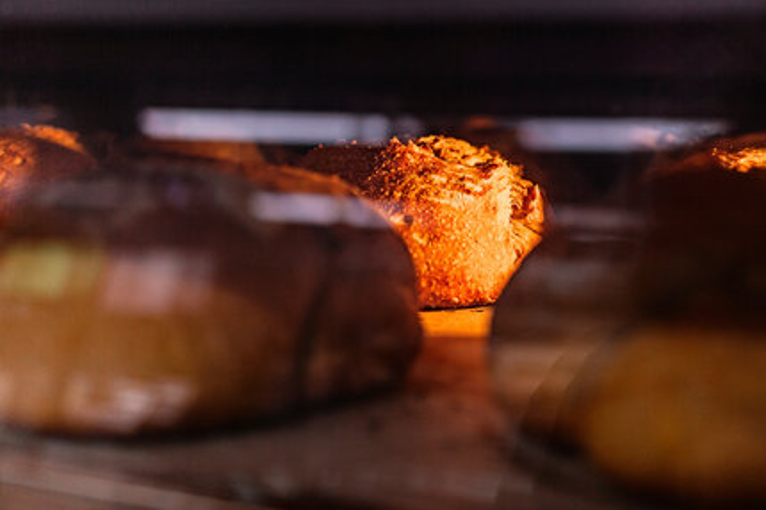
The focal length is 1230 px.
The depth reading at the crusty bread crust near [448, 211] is one thousand thirty-four millimetres.
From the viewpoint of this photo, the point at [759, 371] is six hundred thirty-four millimetres away.
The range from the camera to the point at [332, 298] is seven hundred thirteen millimetres.
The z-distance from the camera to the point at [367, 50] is nine hundred seventy-four millimetres.
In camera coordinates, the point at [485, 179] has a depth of one thousand forty-one millimetres.
